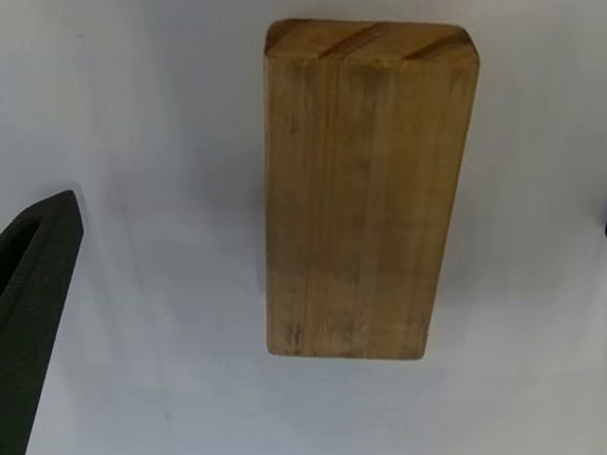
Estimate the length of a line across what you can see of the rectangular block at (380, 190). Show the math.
Actual span ≈ 3.2 cm
Edges: (267, 186), (455, 193)
Span in the image = √((455 − 267)² + (193 − 186)²) = 188 px
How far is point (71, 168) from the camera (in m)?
0.145
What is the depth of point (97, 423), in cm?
19.8
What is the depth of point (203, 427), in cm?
19.9
